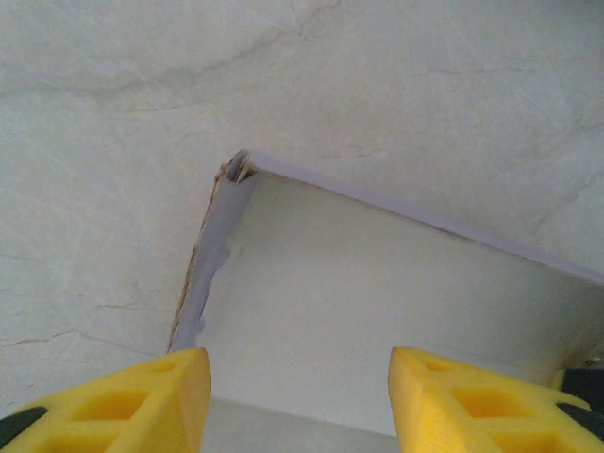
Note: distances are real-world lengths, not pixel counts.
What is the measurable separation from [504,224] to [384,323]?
0.091m

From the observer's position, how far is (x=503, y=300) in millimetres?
215

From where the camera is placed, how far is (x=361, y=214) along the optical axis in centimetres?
20.1

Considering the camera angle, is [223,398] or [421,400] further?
[223,398]

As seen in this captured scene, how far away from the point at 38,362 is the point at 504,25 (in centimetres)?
30.7

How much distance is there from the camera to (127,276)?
18.4 cm

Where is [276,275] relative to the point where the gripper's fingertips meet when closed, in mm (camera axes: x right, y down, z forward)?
(-11, -10, 102)

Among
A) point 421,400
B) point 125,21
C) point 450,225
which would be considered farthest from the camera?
point 450,225

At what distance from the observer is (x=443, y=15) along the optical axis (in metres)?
0.204

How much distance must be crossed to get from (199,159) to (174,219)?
0.109 ft

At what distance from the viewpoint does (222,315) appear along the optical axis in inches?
7.54

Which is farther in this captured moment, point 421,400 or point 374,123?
point 374,123

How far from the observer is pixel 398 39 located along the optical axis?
0.201 metres

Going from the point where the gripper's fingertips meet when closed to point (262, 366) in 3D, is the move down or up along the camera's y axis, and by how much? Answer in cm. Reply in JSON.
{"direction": "down", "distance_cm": 3.8}

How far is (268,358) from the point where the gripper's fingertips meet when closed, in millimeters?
110

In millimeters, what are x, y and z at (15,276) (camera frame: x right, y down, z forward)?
(-135, 24, 177)

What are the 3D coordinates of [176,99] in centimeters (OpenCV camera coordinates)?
(-6.0, -6.4, 18.5)

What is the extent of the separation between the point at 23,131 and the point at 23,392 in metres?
0.126

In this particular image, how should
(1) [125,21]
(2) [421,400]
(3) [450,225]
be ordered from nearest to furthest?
1. (2) [421,400]
2. (1) [125,21]
3. (3) [450,225]

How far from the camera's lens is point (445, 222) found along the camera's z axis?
209 millimetres

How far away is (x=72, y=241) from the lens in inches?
7.08

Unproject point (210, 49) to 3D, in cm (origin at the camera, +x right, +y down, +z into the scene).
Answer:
(-4.3, -9.0, 18.6)

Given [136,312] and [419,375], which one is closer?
[419,375]

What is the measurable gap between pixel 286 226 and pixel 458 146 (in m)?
0.107

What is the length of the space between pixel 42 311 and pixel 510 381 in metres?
0.198

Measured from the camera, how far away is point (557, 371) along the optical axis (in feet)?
0.733

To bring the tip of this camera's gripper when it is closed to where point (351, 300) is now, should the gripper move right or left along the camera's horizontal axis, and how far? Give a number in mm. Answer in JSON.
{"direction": "right", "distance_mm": 29}
